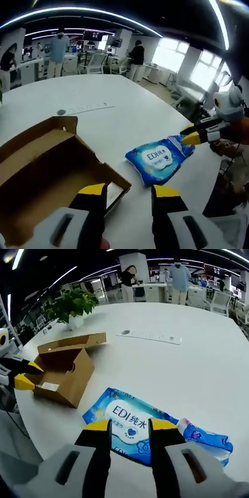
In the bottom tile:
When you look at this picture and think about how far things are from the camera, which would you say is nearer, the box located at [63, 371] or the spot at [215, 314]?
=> the box located at [63, 371]
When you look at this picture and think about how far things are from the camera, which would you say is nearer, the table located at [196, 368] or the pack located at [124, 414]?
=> the pack
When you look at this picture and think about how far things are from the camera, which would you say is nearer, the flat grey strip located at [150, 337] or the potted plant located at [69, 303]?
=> the flat grey strip
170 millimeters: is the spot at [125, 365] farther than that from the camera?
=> yes
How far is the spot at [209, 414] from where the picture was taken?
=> about 18.6 centimeters
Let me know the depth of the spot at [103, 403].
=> about 23.5 centimeters
